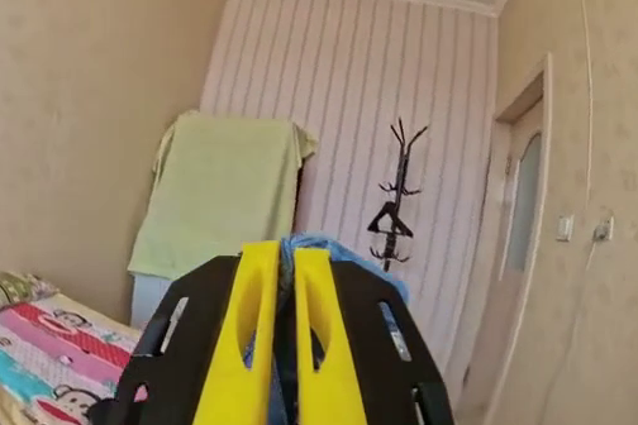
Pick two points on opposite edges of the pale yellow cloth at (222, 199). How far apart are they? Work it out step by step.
Physical span ≈ 99.9 cm
Edge pixels: (154, 183), (293, 217)
Span in pixels = √((293 - 154)² + (217 - 183)²) = 143 px
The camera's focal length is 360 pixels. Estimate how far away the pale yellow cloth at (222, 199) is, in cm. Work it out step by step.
Depth = focal length · physical span / span in pixels = 360 · 99.9 / 143 = 251.5 cm
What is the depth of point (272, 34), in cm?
261.3
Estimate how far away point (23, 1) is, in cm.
117.6
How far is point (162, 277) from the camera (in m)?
2.266
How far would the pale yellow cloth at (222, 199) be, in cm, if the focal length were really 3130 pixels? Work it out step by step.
Depth = focal length · physical span / span in pixels = 3130 · 99.9 / 143 = 2186.6 cm
